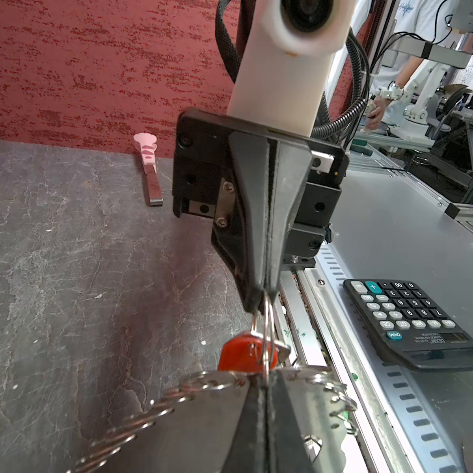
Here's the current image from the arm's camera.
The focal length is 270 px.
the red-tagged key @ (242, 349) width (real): 14 mm
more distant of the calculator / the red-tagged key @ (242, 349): the calculator
